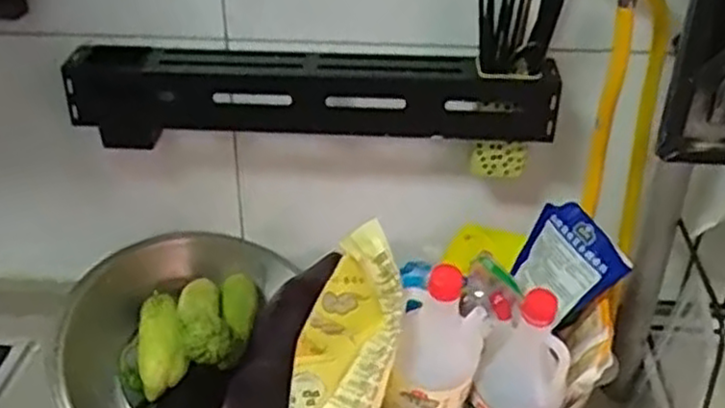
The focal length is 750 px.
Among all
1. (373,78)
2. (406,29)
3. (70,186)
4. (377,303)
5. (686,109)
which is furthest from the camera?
(406,29)

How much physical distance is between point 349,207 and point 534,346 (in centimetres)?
27.8

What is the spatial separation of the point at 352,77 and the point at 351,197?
159mm

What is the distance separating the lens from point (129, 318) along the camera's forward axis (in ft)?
3.00

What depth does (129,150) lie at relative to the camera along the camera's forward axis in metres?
0.81

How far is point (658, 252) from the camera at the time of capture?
2.523 feet

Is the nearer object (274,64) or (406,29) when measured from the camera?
(274,64)

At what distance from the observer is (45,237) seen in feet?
3.02

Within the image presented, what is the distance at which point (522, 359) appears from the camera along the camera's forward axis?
0.71 meters

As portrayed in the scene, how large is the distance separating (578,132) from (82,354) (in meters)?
0.66

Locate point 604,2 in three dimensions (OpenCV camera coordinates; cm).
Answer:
(25.2, -21.0, 78.1)

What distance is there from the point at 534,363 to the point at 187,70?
460 millimetres

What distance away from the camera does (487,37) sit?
2.420 feet

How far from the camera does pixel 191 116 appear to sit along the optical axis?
782mm

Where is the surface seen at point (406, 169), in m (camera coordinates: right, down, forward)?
(0.048, -0.037, 0.816)

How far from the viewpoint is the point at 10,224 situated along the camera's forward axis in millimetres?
910

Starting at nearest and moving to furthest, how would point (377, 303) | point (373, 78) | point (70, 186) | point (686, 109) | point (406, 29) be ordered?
point (686, 109) < point (377, 303) < point (373, 78) < point (70, 186) < point (406, 29)

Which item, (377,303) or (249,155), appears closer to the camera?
(377,303)

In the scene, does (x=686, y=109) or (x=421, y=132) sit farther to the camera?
(x=421, y=132)

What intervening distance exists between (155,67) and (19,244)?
34.4 centimetres

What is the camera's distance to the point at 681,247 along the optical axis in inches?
32.05

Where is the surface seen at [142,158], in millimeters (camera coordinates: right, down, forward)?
(-241, -50, 823)

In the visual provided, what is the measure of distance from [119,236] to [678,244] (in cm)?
66.8
